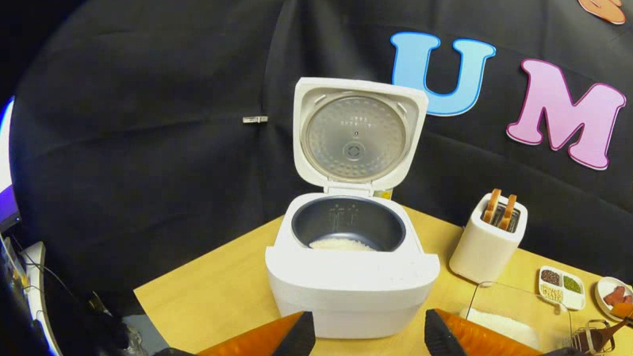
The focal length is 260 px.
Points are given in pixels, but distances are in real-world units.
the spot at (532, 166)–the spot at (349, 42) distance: 77.0 cm
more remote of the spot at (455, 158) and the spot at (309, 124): the spot at (455, 158)
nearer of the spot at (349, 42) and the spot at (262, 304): the spot at (262, 304)
